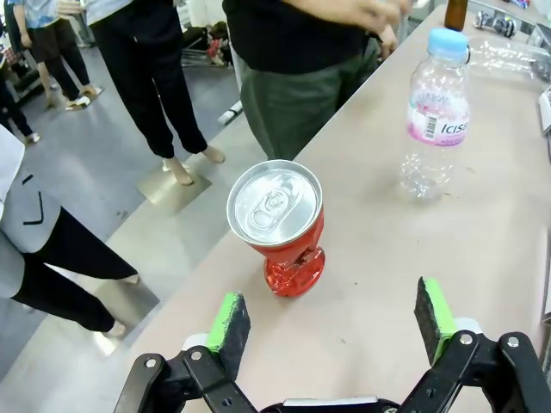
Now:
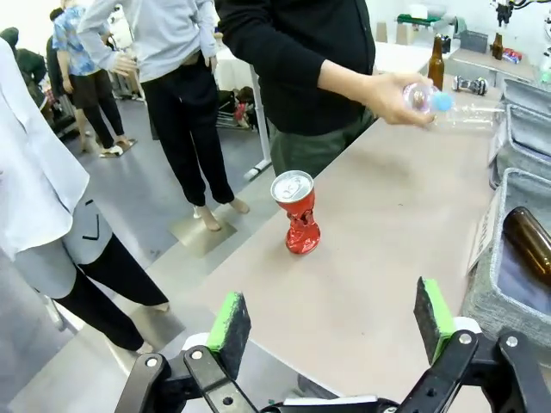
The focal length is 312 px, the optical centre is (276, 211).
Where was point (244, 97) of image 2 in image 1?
[218, 33]
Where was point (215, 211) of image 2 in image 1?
[186, 162]
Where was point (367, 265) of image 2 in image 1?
[404, 315]
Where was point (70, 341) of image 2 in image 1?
[41, 323]
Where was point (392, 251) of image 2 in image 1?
[442, 286]
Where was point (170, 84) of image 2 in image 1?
[121, 23]
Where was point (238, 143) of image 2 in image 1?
[213, 82]
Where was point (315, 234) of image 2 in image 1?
[319, 264]
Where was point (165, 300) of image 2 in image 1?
[134, 272]
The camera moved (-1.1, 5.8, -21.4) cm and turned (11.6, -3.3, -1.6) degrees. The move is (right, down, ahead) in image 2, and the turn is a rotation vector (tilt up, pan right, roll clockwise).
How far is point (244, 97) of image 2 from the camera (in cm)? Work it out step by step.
Match in image 1: (218, 33)
Lens distortion: too large to triangulate
Depth by eye: about 267.2 cm
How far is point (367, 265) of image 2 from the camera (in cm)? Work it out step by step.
Match in image 1: (404, 315)
Lens distortion: too large to triangulate
Depth by eye: about 41.6 cm
